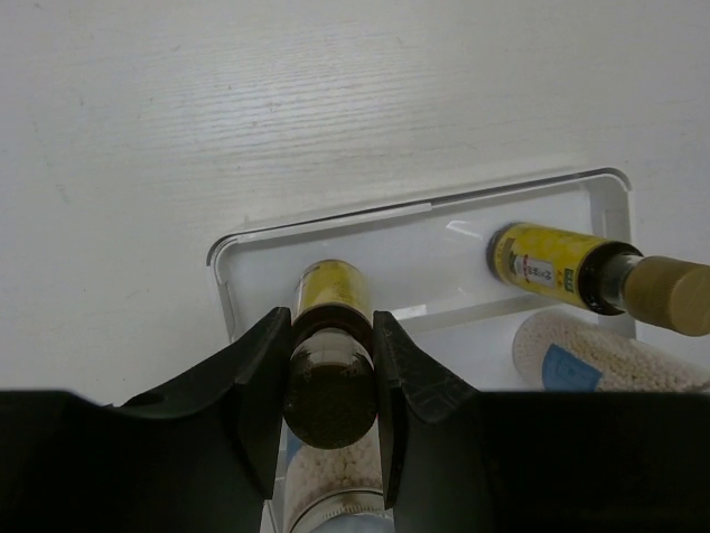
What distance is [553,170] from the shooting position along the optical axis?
316 mm

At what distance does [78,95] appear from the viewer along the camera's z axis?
0.275 metres

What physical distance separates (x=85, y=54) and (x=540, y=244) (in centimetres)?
30.2

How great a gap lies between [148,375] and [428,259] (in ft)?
0.702

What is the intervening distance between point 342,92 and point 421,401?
0.852ft

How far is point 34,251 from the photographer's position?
0.938ft

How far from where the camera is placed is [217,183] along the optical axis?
292 mm

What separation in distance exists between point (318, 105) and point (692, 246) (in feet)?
0.983

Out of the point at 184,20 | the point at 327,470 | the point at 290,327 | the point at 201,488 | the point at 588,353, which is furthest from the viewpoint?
the point at 184,20

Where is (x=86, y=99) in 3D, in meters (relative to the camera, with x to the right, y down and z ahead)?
(-0.171, -0.107, 0.276)

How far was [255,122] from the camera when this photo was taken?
0.949ft

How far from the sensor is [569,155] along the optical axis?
315 mm

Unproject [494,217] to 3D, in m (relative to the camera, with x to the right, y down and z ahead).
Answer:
(0.098, -0.034, 0.310)

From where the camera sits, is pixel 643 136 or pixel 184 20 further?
pixel 643 136

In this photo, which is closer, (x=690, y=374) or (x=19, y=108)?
(x=690, y=374)

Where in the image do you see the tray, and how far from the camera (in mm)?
(225, 291), 275 mm

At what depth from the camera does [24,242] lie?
0.284 metres

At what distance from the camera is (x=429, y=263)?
0.310 m
